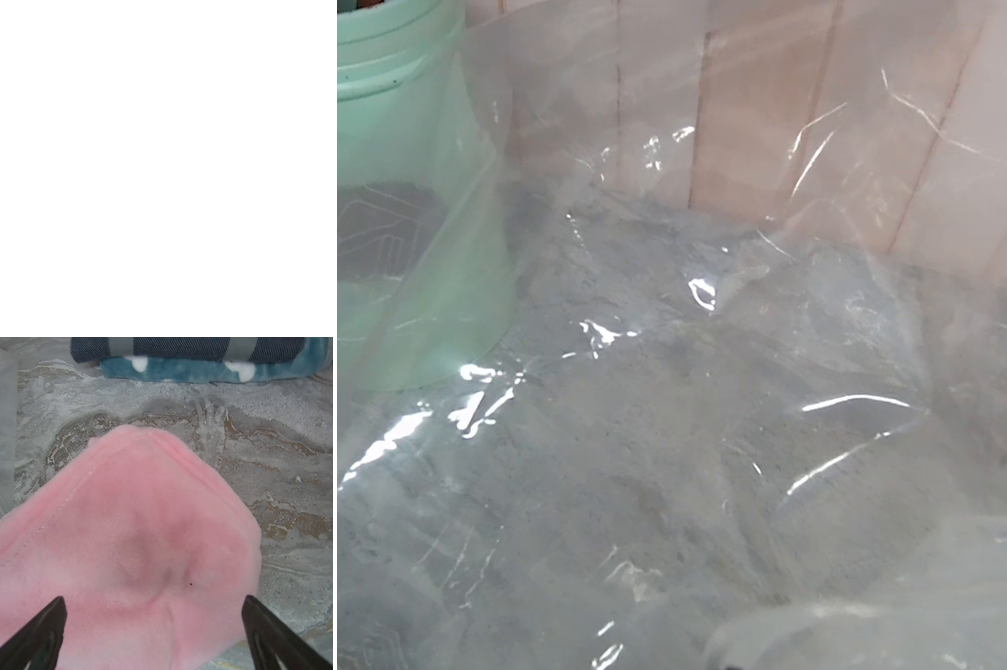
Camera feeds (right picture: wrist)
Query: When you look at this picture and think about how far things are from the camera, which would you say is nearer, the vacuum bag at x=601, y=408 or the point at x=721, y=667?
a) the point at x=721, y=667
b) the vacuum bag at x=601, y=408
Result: a
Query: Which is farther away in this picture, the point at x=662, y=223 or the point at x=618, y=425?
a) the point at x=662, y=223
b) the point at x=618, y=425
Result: a
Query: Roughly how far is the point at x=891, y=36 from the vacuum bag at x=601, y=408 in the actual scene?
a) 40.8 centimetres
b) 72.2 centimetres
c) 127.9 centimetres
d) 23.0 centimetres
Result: d
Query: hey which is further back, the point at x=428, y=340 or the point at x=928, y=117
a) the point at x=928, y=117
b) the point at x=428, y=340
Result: a
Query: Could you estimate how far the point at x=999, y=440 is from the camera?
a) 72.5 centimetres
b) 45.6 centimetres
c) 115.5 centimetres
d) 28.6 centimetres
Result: d
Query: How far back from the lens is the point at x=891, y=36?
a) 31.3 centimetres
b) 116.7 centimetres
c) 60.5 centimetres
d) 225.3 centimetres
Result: a
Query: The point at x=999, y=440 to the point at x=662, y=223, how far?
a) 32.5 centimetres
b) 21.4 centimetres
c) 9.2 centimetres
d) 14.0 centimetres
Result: b
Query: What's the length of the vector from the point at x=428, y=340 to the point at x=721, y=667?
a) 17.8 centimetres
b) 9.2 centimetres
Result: a
